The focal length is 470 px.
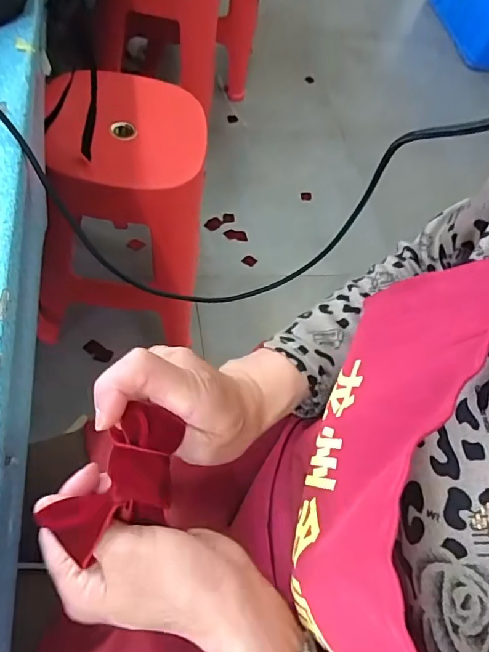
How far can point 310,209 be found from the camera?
4.942ft

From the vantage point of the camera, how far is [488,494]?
0.188 meters

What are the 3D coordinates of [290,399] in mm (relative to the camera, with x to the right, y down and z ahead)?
(29, 49, 308)

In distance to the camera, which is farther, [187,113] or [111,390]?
[187,113]

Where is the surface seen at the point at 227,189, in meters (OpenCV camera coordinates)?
(-0.060, -0.416, 1.470)

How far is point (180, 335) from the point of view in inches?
43.97

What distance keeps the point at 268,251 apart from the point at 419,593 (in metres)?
1.244

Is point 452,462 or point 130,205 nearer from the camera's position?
point 452,462

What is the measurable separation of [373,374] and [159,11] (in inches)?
49.97

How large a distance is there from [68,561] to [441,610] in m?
0.169

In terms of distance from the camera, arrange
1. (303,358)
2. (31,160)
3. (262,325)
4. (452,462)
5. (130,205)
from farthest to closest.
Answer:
(262,325) > (130,205) > (31,160) > (303,358) > (452,462)

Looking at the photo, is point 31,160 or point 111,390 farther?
point 31,160

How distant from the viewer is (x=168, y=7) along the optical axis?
1.191 metres

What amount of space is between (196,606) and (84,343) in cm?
94.1

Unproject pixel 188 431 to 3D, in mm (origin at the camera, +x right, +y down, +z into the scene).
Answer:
(-31, 56, 243)

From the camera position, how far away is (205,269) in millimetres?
1257

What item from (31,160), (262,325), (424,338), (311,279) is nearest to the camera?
(424,338)

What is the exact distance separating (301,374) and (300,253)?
1114 millimetres

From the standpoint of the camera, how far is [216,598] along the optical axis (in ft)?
0.689

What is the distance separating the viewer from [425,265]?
0.348 metres

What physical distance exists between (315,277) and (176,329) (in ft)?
1.459

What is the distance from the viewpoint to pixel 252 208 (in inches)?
57.35

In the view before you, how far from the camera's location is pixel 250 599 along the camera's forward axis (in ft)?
0.718
